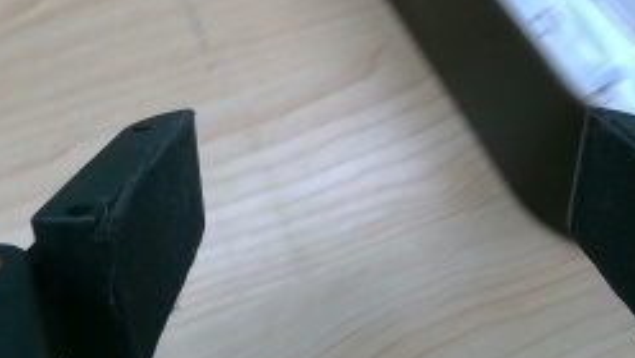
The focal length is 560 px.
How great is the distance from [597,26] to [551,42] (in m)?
0.016

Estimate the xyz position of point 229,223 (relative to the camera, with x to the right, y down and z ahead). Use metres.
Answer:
(-0.031, 0.016, 0.201)

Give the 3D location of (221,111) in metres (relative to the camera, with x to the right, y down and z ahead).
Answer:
(-0.038, -0.028, 0.226)

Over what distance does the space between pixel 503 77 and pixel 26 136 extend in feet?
0.597

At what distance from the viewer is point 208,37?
0.248 meters

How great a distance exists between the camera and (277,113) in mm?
224

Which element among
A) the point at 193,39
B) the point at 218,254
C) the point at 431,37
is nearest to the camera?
the point at 218,254

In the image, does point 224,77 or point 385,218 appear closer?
point 385,218

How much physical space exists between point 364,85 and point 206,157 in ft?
0.231

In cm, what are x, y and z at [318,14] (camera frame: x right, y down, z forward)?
(0.1, -7.5, 25.1)

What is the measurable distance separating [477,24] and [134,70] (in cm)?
14.4

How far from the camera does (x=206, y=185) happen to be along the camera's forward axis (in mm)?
209

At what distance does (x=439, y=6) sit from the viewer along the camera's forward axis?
20.2cm

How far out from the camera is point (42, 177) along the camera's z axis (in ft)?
0.705

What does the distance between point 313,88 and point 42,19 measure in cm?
13.3

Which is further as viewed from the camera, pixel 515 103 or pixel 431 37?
pixel 431 37

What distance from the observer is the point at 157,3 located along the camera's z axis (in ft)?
0.855

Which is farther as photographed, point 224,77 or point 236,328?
point 224,77

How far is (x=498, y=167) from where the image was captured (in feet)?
0.668

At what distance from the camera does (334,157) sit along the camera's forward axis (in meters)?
0.212

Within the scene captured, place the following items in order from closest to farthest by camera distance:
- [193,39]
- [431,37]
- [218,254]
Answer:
1. [218,254]
2. [431,37]
3. [193,39]

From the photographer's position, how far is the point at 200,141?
220mm

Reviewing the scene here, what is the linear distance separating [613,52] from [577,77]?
0.59 inches
